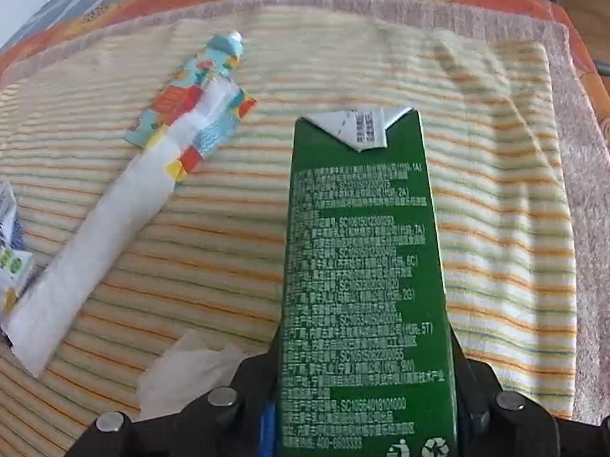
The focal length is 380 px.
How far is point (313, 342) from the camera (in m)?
0.085
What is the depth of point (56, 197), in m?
0.197
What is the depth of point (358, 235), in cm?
9.7
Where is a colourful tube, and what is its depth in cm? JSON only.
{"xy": [197, 86], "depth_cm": 20.3}
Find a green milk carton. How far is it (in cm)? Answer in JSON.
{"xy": [362, 278], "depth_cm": 9.1}
